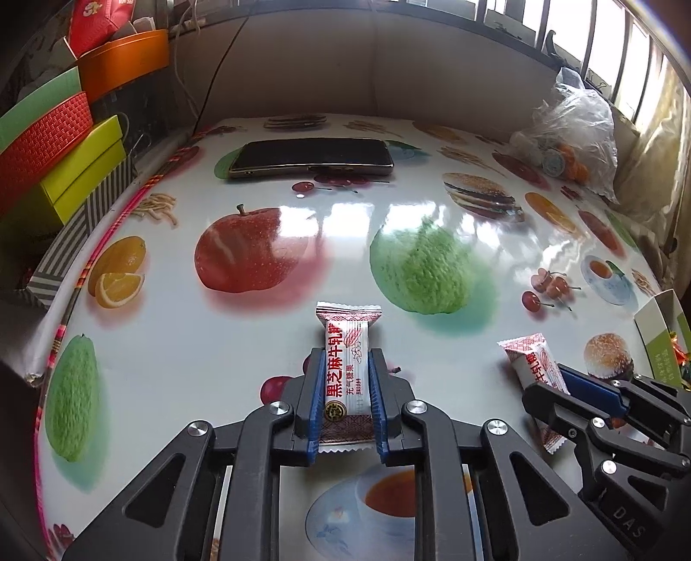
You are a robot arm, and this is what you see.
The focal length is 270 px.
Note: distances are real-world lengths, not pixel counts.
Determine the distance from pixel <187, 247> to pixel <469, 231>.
217 millimetres.
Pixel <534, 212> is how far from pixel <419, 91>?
284 millimetres.
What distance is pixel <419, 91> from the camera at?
339 millimetres.
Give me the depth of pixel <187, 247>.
168 millimetres.
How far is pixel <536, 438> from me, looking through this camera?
101 millimetres.
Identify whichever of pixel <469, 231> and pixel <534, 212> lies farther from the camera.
Pixel <534, 212>.
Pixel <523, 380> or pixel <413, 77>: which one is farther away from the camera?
Pixel <413, 77>.
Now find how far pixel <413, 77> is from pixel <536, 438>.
487 millimetres.
